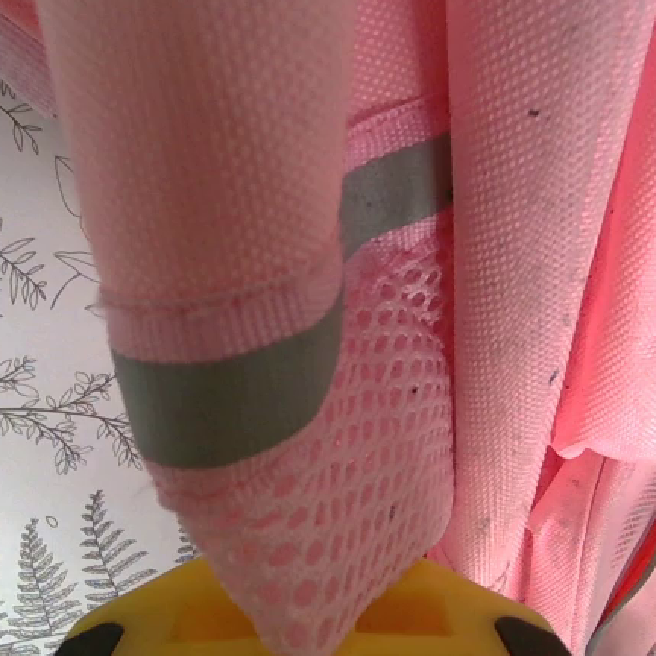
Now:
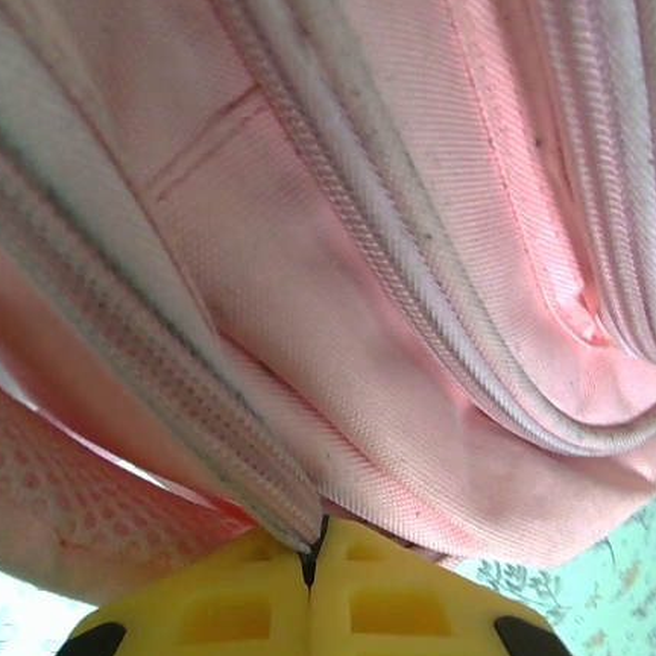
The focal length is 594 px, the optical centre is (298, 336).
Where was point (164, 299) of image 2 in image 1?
moved
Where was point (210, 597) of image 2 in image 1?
moved
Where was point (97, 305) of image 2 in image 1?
moved
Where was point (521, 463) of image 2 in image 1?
out of view
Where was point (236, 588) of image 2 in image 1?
moved
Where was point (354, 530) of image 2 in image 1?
moved
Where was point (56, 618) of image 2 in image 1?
out of view
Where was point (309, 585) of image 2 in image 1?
on the gripper
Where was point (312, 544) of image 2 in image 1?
on the gripper
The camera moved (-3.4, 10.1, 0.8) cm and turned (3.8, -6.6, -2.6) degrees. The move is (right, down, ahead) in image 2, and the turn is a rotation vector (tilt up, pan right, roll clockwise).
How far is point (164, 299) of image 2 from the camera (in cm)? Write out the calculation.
Same point in image 1: it moved, so can't triangulate
Depth by eye ≈ 6.9 cm
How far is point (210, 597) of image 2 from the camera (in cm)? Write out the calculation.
Same point in image 1: it moved, so can't triangulate
Depth by eye ≈ 7.0 cm
